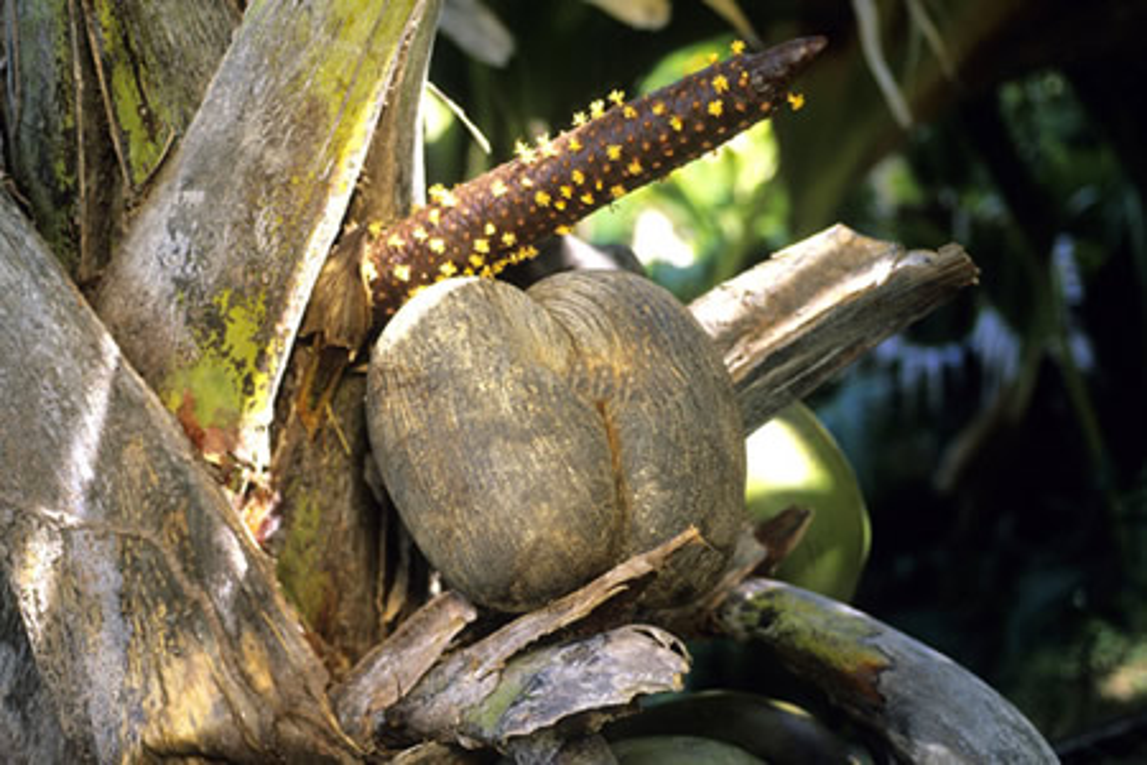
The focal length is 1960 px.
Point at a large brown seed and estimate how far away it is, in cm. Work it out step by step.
Location: (556, 434)
Edge pixels: (370, 388), (743, 480)
Size in the image = √((743 − 370)² + (480 − 388)²) = 384 px
Real size ≈ 28.0 cm
Depth = focal length × real size / size in the image = 1960 × 28.0 / 384 = 142.9 cm
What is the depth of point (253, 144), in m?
1.473
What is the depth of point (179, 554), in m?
1.422
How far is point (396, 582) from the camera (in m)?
1.568
